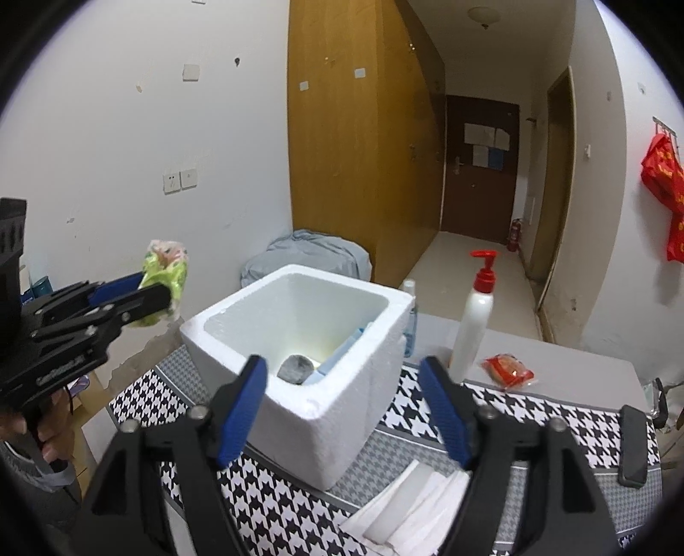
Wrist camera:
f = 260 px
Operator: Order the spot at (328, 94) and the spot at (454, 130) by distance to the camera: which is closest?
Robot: The spot at (328, 94)
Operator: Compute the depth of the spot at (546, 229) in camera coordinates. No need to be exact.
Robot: 7 ft
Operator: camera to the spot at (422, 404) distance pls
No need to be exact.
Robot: 1 ft
